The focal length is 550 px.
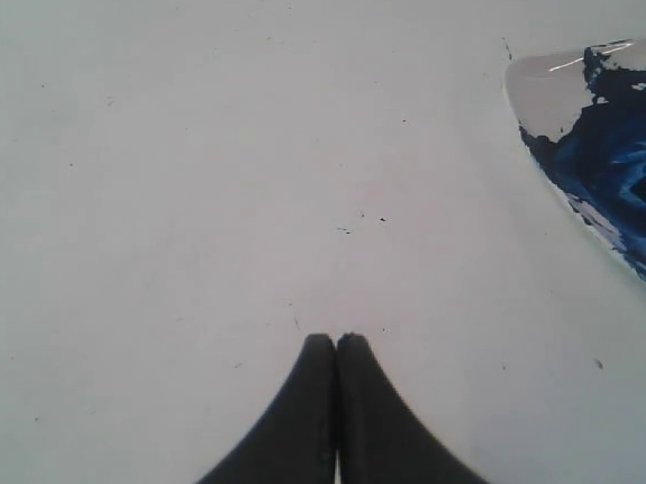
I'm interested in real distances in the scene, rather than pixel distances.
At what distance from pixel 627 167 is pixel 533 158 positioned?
0.055 meters

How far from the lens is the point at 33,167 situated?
0.409 m

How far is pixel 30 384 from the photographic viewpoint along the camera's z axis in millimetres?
279

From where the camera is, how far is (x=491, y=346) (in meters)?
0.260

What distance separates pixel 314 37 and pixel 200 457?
376 millimetres

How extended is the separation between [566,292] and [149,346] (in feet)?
0.692

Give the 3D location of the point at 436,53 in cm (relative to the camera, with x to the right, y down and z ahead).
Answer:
(9.3, -15.5, 45.1)

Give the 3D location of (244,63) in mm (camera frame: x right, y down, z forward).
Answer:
(-68, -155, 477)

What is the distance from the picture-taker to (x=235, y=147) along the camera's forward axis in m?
0.395

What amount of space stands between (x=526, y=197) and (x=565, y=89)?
104mm

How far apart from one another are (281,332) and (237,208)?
0.337 feet

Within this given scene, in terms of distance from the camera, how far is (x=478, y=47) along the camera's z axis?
44.9 centimetres

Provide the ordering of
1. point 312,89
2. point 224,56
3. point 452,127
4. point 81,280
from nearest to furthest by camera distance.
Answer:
point 81,280 < point 452,127 < point 312,89 < point 224,56

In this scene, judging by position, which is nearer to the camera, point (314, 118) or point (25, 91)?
point (314, 118)

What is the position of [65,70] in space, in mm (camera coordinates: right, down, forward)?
(-234, -157, 507)

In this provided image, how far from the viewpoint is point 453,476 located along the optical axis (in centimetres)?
6.9

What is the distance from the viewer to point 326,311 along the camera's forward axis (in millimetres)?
285

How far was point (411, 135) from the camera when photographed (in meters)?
0.380

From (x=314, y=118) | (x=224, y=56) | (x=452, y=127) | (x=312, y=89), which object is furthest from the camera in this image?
(x=224, y=56)

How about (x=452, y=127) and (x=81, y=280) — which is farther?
(x=452, y=127)

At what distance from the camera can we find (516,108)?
0.352 m

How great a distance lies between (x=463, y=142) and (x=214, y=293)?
0.627 feet

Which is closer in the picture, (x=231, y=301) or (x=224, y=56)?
(x=231, y=301)
